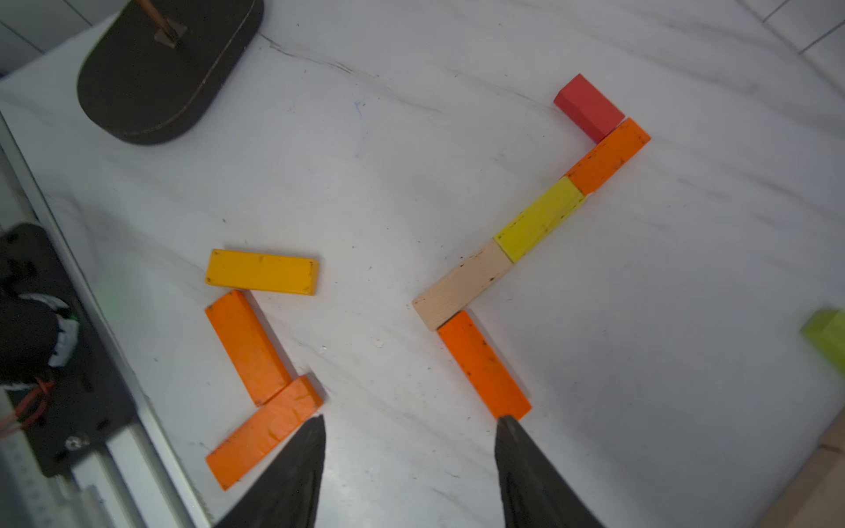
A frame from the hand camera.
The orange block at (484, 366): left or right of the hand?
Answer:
right
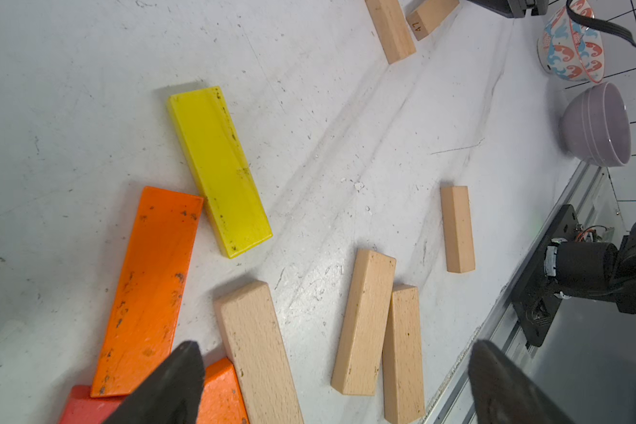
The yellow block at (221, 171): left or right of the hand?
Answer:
left
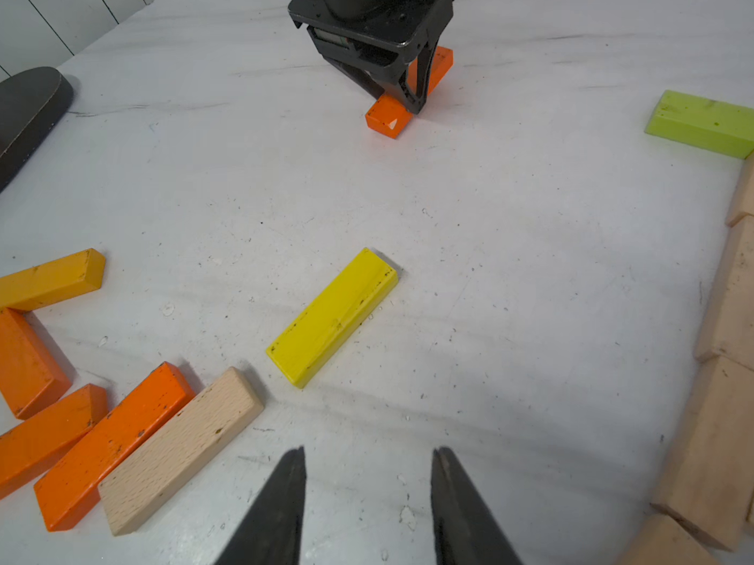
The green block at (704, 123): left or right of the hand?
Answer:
right
